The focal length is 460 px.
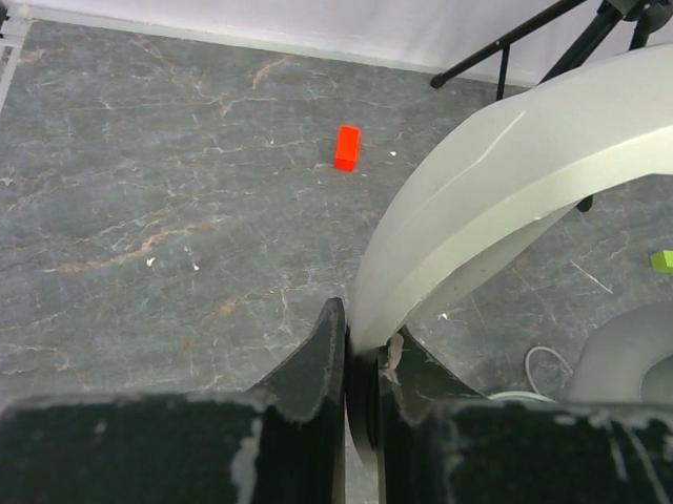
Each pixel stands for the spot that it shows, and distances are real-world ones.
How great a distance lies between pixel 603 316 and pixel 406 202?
569 mm

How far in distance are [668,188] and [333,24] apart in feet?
1.83

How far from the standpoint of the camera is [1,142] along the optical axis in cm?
52.8

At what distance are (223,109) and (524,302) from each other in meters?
0.45

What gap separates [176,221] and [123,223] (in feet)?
0.18

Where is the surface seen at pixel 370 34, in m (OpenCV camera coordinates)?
(0.049, -0.309, 0.640)

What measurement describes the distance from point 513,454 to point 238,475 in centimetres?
1.9

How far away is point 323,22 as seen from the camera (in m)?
0.63

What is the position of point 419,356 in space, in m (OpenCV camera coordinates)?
(0.018, 0.023, 0.097)

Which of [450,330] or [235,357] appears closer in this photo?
[235,357]

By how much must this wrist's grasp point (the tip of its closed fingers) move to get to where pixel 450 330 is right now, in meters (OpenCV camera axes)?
(0.124, 0.072, 0.372)

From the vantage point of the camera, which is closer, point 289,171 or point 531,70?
point 289,171

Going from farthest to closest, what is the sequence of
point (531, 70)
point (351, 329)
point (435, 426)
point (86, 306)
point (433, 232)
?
point (531, 70)
point (86, 306)
point (351, 329)
point (433, 232)
point (435, 426)

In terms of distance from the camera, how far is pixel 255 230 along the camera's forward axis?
0.53 m

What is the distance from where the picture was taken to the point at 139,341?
47.0 centimetres

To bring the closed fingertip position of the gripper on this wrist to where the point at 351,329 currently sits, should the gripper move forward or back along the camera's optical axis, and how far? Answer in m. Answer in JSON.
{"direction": "back", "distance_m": 0.040}

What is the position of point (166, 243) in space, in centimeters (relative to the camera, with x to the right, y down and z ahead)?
(-18.5, -1.0, 51.2)

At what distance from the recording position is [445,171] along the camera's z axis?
91 millimetres

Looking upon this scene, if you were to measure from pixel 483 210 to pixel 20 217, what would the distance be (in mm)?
554

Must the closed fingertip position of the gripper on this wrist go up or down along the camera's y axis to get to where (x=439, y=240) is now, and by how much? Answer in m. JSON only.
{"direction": "up", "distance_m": 0.021}

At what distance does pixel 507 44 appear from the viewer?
1.648ft

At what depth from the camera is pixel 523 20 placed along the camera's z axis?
61.1cm

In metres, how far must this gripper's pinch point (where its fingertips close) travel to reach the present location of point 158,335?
0.38

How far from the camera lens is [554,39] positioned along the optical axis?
633 mm

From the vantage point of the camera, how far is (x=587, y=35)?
358 mm

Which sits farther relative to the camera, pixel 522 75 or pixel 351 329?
pixel 522 75

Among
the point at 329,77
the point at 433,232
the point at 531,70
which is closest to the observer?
the point at 433,232
